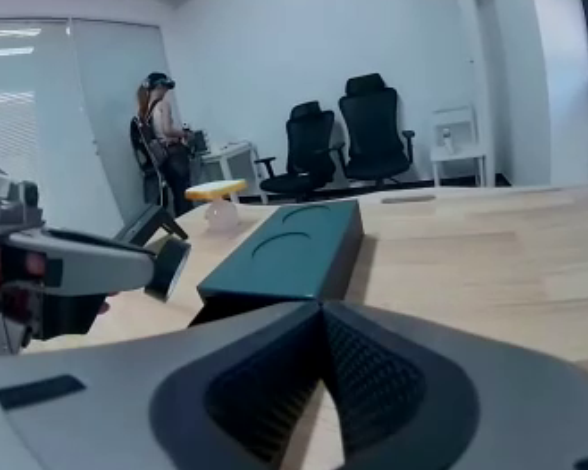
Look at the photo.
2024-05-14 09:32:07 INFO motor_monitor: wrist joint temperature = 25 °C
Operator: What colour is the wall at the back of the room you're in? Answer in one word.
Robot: White
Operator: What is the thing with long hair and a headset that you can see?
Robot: A person
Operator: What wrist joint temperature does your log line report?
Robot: The log reports a wrist joint temperature of 25 °C.
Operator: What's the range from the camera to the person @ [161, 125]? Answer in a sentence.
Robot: I'd say 2.18 m.
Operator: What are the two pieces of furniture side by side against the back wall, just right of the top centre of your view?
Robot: They are two office chairs with headrests.
